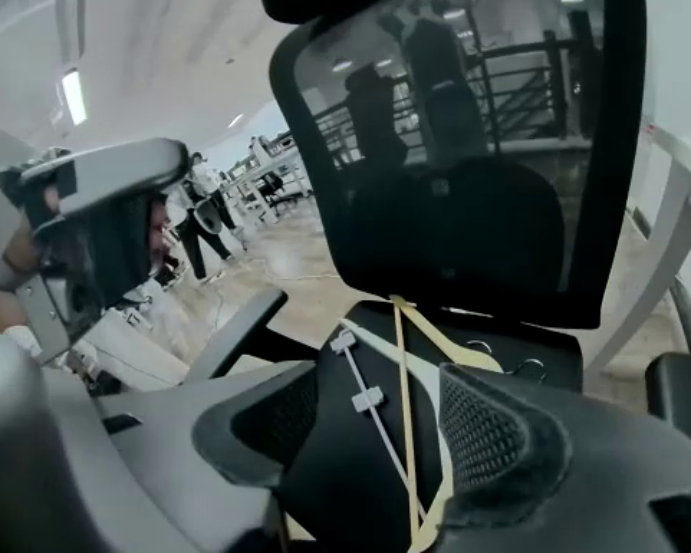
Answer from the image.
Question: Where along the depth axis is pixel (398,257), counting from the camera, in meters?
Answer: 0.371

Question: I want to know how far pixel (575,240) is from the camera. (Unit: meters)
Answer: 0.178

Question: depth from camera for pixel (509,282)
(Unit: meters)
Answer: 0.267

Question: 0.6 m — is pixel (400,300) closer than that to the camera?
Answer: yes

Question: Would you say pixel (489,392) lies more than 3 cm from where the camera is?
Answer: yes

